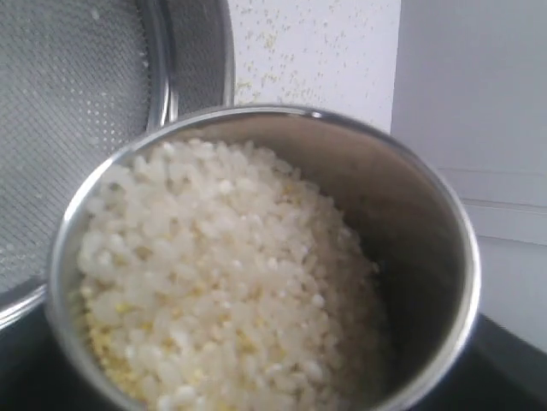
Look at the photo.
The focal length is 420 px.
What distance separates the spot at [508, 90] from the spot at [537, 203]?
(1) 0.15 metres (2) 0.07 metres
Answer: (1) 0.15 metres
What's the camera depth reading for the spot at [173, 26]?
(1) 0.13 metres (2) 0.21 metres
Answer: (2) 0.21 metres
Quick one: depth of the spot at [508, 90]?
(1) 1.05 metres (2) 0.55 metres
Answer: (2) 0.55 metres
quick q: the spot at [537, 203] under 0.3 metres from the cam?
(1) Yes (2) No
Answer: (2) No
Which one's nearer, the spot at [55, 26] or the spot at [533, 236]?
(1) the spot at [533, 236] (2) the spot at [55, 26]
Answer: (2) the spot at [55, 26]
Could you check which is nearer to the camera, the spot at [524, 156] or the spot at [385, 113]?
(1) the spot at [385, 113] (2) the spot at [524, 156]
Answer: (1) the spot at [385, 113]
